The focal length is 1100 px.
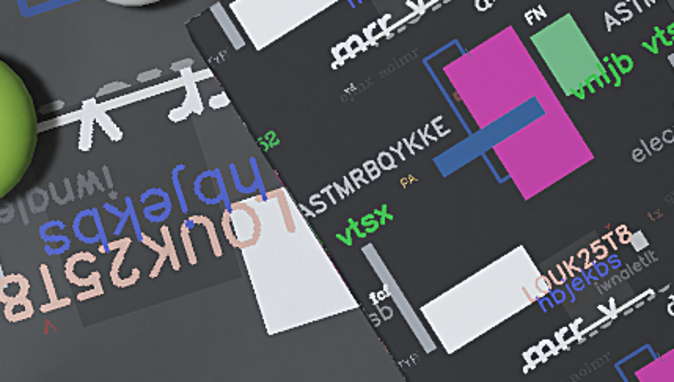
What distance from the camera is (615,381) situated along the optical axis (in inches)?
16.32

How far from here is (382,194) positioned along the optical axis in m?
0.41

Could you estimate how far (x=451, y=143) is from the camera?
406 millimetres

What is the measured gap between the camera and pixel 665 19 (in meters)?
0.41

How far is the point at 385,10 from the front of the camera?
0.40 meters

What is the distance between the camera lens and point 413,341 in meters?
0.41

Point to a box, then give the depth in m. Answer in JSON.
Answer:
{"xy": [512, 153], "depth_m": 0.409}

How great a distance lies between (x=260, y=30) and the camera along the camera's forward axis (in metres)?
0.40

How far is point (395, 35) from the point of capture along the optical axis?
1.323 feet
